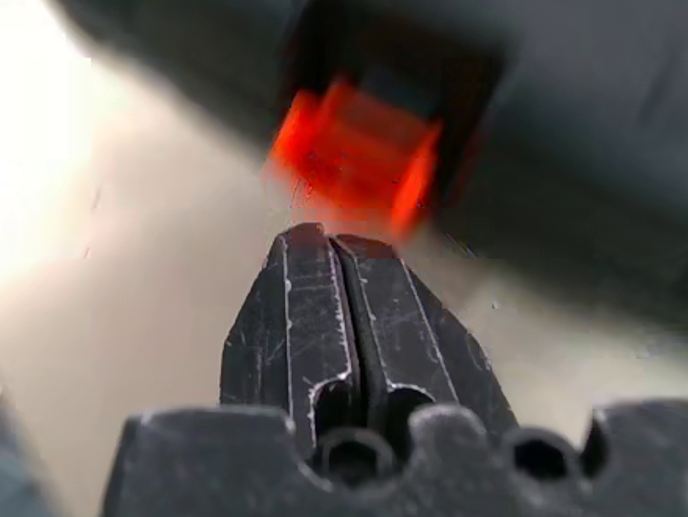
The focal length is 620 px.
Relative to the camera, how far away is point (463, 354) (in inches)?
2.69

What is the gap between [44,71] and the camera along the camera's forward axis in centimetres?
17.2

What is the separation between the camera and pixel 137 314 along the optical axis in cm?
14.5

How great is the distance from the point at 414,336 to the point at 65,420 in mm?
101

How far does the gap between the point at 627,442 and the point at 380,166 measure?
52 millimetres

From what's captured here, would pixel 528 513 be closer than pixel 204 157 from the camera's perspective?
Yes

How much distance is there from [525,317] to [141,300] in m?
0.089

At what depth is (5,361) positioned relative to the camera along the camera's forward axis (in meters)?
0.141

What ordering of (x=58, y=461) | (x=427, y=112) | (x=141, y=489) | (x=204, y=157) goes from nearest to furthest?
(x=141, y=489)
(x=427, y=112)
(x=58, y=461)
(x=204, y=157)

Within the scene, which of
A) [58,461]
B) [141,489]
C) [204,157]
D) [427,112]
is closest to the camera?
[141,489]

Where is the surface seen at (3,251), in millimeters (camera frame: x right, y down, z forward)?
(-87, -2, 151)

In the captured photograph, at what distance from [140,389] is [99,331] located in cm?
1.8

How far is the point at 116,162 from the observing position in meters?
0.160

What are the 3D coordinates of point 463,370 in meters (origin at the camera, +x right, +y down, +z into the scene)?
(0.012, 0.012, 0.066)

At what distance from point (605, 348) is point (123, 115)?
13.4 cm

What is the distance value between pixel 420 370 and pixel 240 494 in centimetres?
2.5

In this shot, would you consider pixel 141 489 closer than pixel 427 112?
Yes

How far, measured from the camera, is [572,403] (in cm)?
13.8

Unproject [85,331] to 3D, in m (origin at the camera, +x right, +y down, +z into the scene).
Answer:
(-0.062, 0.017, 0.144)

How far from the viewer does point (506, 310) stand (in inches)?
5.60

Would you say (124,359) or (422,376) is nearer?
(422,376)

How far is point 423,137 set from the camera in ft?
0.311

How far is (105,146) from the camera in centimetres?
16.2
